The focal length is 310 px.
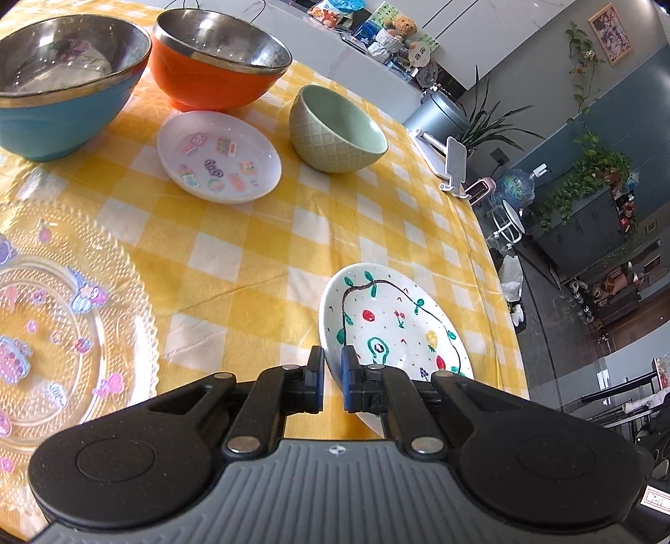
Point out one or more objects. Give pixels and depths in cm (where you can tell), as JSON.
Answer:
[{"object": "white phone stand", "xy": [450, 163], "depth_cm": 43.5}, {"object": "pale green bowl", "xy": [339, 129]}, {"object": "blue steel-lined bowl", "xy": [63, 79]}, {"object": "small white sticker plate", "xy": [220, 157], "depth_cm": 20.4}, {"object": "yellow checked tablecloth", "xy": [251, 251], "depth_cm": 18.8}, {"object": "orange steel-lined bowl", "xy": [217, 62], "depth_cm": 15.9}]

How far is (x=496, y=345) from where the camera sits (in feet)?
1.053

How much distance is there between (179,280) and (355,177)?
0.211m

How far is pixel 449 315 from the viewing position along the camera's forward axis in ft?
0.935

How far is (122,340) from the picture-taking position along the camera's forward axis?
0.375ft

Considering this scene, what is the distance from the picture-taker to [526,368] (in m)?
1.276

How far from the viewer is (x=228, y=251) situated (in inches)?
6.98

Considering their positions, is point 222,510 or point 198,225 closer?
point 222,510

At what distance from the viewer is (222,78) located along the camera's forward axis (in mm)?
172

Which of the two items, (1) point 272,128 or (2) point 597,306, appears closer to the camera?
(1) point 272,128

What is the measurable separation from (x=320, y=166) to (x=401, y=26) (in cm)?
145.3

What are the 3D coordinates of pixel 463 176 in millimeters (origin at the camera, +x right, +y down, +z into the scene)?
(210, -168, 464)

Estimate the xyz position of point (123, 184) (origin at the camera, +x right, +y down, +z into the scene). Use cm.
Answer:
(-12.8, -5.7, 15.2)

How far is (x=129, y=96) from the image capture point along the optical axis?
132 millimetres

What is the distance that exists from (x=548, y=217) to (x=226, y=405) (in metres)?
2.686

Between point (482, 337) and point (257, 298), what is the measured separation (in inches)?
9.32

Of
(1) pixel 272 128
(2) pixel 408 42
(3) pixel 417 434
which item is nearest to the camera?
(3) pixel 417 434

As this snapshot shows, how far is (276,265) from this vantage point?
19.4 centimetres
